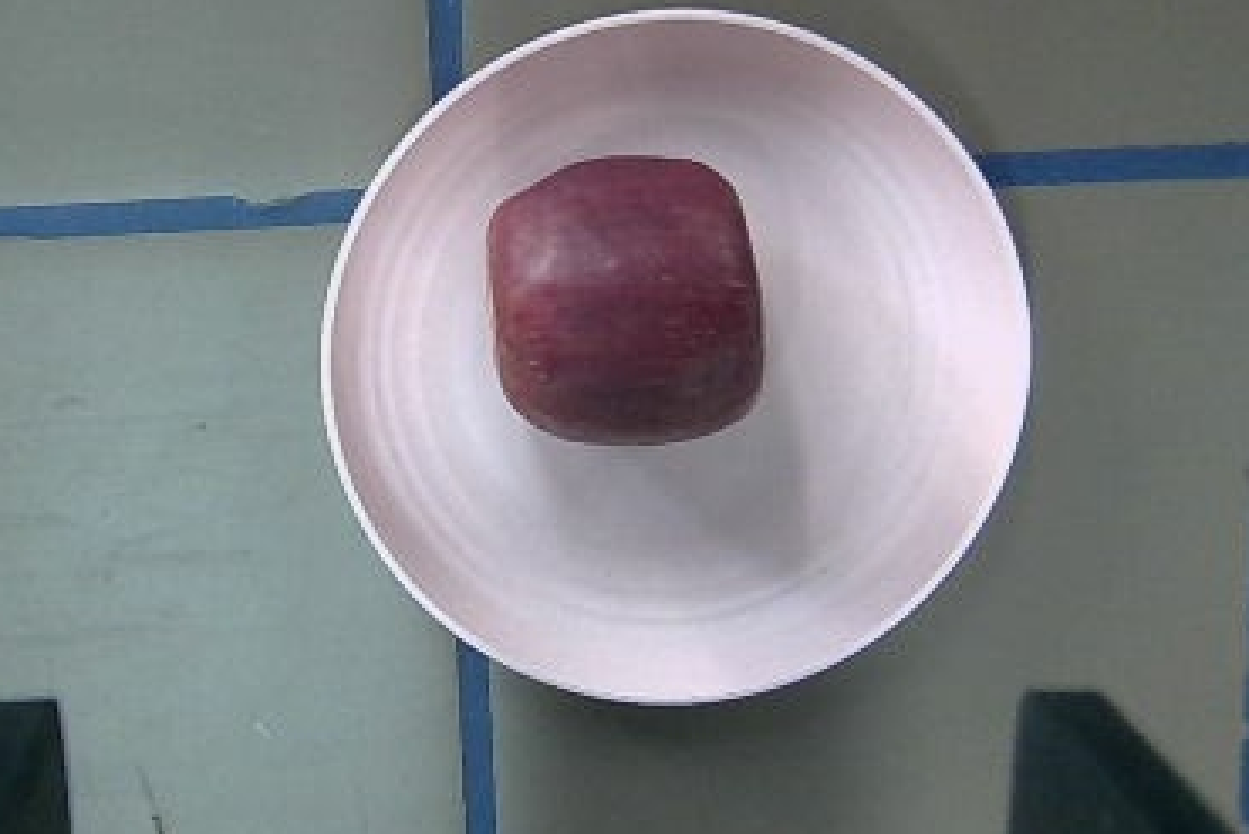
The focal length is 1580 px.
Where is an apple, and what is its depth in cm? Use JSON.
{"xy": [622, 258], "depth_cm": 38.2}
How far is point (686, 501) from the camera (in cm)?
46.8
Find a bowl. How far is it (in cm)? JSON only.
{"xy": [737, 562], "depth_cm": 46.8}
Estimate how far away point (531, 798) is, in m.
0.495
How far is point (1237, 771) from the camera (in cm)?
48.7
